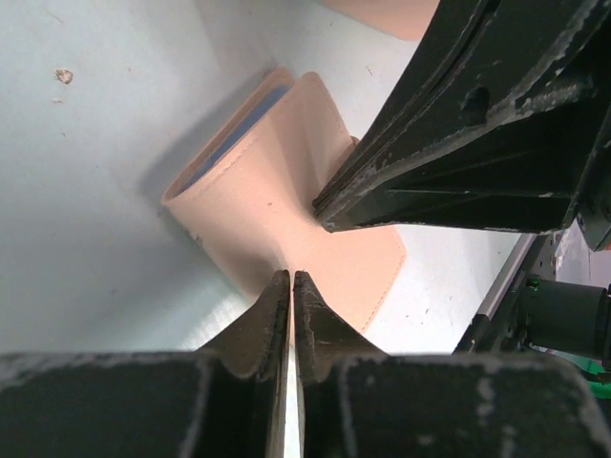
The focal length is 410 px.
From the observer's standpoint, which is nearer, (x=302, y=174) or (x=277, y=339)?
(x=277, y=339)

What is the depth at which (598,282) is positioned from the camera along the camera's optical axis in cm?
62.1

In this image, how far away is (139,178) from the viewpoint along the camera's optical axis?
0.12 metres

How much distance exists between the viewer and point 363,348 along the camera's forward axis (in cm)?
7.9

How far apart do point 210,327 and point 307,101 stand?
0.09 meters

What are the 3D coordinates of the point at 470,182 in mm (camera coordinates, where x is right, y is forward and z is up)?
(48, 121, 14)

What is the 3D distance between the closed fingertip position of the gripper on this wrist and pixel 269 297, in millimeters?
37

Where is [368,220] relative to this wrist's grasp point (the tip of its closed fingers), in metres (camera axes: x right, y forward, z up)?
(0.028, 0.000, 0.021)

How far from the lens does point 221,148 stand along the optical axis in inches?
5.69

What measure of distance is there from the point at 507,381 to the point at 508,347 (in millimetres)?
366

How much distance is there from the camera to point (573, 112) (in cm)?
9.5

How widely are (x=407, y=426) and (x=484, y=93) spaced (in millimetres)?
78

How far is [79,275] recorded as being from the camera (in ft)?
0.38

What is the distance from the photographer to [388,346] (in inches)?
9.32

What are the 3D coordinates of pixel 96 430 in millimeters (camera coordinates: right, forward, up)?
(-15, 29, -15)

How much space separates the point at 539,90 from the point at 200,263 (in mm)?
111

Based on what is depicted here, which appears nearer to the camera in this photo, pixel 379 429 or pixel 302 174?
pixel 379 429

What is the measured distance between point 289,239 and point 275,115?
0.145ft

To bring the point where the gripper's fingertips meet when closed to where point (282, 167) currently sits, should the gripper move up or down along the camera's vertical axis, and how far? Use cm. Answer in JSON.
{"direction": "up", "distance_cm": 4.0}

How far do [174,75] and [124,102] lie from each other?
0.78 inches

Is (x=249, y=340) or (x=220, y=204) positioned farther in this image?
(x=220, y=204)

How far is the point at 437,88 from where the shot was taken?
0.10 m

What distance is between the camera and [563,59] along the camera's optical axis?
0.07 metres

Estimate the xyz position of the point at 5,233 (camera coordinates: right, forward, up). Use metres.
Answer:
(-0.076, 0.101, -0.001)

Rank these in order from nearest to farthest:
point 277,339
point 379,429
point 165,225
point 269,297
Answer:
1. point 379,429
2. point 277,339
3. point 269,297
4. point 165,225

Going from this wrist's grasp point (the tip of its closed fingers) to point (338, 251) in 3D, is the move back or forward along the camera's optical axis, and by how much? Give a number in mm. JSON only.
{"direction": "forward", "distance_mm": 19}

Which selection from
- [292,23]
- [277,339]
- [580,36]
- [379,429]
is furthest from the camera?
[292,23]
